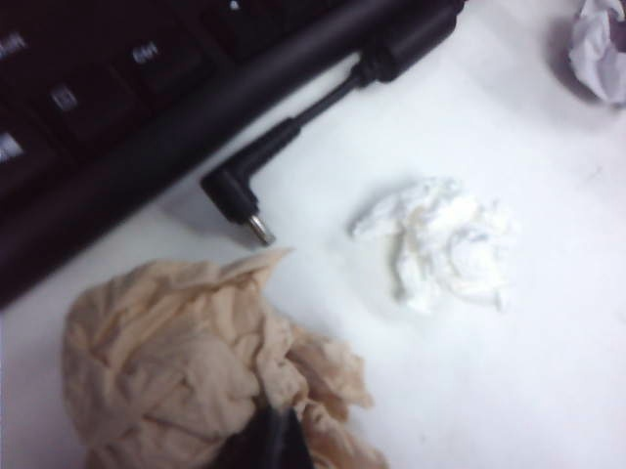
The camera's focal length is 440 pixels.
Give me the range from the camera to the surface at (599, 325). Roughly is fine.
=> The camera is 155 mm from the surface at (599, 325).
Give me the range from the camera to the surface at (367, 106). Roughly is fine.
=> The camera is 162 mm from the surface at (367, 106).
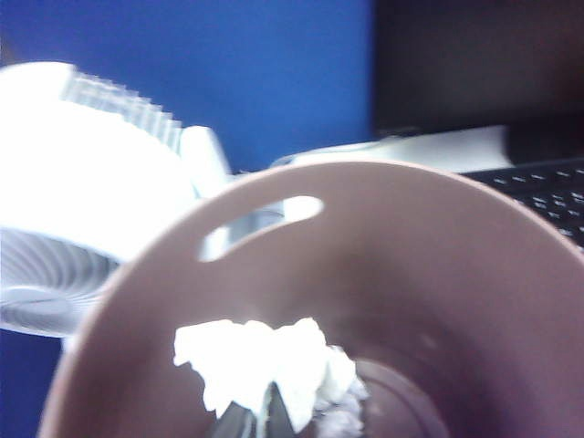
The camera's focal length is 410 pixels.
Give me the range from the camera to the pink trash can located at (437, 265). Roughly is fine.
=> The camera is 232 mm from the pink trash can located at (437, 265).
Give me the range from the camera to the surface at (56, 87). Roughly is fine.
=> The camera is 285 mm from the surface at (56, 87).
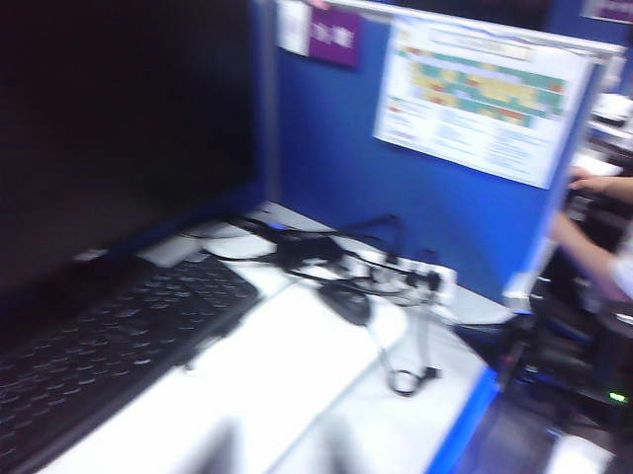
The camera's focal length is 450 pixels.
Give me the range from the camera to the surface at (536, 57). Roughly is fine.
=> The camera is 645 mm from the surface at (536, 57).
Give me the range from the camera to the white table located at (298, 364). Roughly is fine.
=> The camera is 634 mm from the white table located at (298, 364).
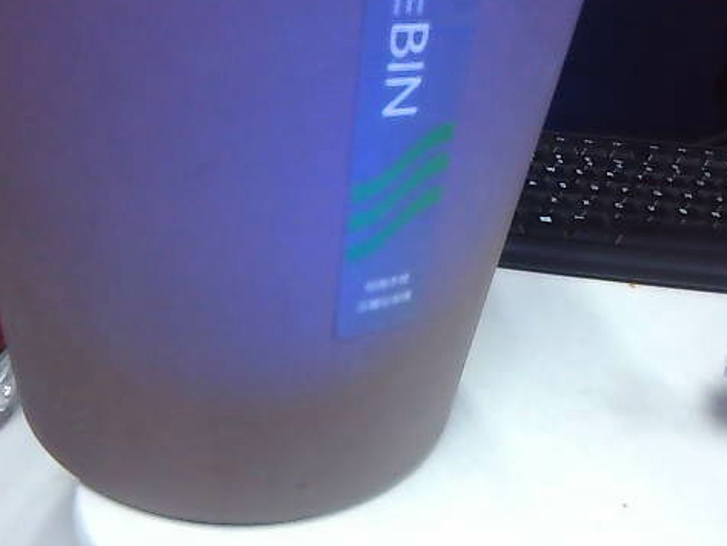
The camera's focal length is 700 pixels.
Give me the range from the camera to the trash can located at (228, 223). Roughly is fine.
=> The camera is 157 mm from the trash can located at (228, 223).
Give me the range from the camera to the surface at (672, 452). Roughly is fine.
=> The camera is 274 mm from the surface at (672, 452).
